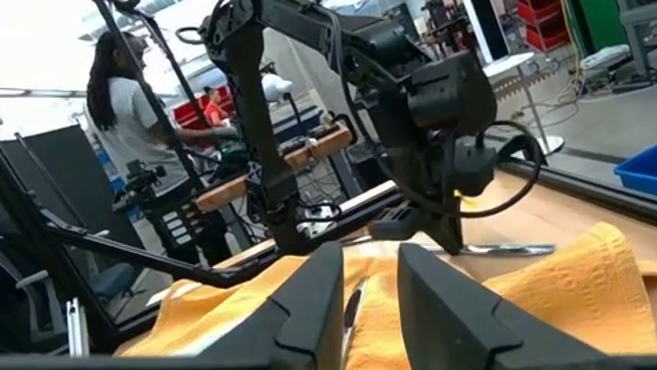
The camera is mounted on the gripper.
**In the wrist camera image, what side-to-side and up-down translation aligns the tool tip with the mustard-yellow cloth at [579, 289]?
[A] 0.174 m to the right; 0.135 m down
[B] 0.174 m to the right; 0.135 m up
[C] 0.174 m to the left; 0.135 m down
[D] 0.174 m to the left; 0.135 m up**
[A] 0.174 m to the right; 0.135 m down

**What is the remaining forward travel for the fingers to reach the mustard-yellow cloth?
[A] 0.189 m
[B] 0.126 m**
[A] 0.189 m

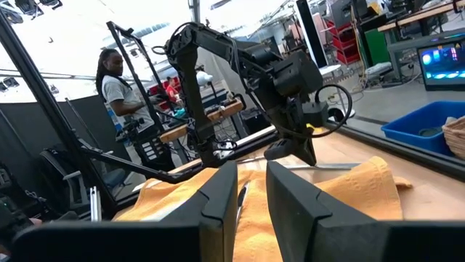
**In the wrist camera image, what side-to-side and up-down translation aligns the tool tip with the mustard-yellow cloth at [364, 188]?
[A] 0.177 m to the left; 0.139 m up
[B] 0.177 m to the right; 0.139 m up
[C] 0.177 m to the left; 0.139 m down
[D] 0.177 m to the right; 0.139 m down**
[D] 0.177 m to the right; 0.139 m down

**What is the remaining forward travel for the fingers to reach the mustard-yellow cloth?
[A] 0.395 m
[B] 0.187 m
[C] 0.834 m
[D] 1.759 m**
[B] 0.187 m

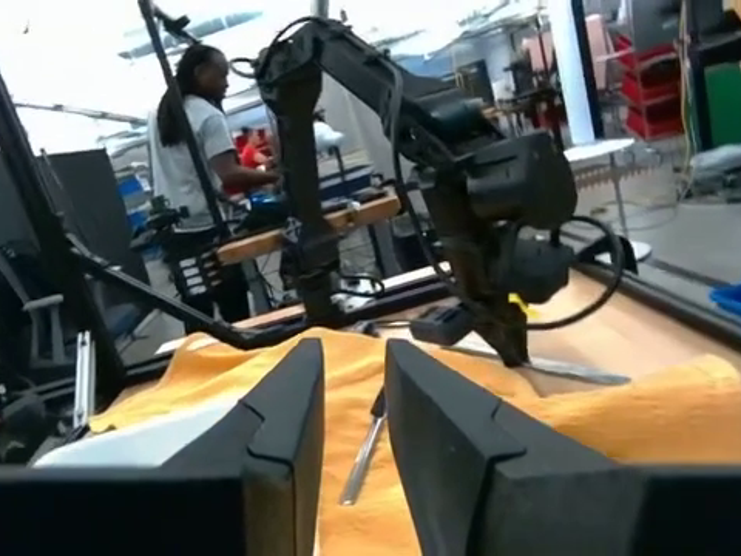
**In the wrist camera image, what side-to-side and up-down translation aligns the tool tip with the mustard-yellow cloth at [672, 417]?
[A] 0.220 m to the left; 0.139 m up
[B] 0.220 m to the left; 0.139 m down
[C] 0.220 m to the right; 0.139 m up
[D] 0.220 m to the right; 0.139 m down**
[D] 0.220 m to the right; 0.139 m down

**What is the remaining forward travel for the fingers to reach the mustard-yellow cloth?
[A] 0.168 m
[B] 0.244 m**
[A] 0.168 m

